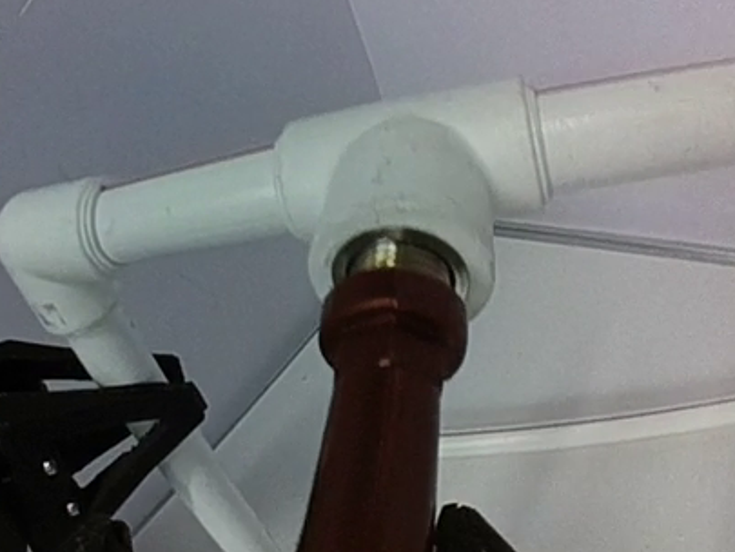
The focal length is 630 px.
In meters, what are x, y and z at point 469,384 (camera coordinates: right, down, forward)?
(0.099, 0.104, 0.596)

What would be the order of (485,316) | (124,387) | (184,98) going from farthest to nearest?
(485,316) > (184,98) > (124,387)

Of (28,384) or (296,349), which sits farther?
(296,349)

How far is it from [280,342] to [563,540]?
383 mm

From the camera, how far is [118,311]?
21.2 cm

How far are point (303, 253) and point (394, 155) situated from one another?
57.7 centimetres

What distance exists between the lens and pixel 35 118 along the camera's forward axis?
1.402ft

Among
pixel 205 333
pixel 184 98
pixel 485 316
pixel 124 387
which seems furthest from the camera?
pixel 485 316

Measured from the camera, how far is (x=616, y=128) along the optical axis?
134 millimetres

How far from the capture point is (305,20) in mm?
647

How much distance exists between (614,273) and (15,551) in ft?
2.033

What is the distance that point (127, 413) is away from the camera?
0.699ft

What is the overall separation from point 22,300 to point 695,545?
554mm

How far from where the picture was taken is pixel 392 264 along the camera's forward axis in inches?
4.65

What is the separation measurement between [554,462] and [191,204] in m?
0.428

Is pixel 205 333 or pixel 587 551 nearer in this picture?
pixel 587 551

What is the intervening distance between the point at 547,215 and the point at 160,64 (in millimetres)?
487

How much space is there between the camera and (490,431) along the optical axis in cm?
54.2

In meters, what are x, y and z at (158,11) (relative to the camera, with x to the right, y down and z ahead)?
(-0.182, -0.235, 0.498)

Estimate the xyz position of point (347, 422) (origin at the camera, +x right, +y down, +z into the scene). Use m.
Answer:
(-0.003, 0.024, 0.099)

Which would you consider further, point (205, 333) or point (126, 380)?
point (205, 333)

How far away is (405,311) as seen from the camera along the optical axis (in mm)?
112

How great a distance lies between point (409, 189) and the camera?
12.7 cm
